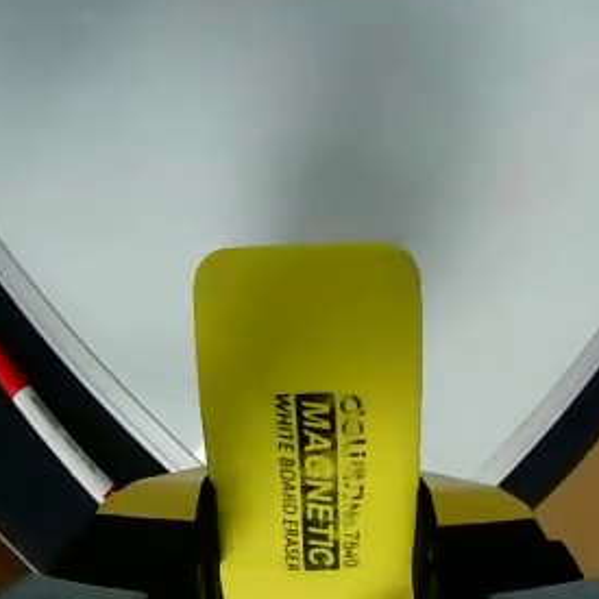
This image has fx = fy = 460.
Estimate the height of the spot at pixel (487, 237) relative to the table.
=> It's 0.000 m up.
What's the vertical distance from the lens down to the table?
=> The camera is at 0.237 m.
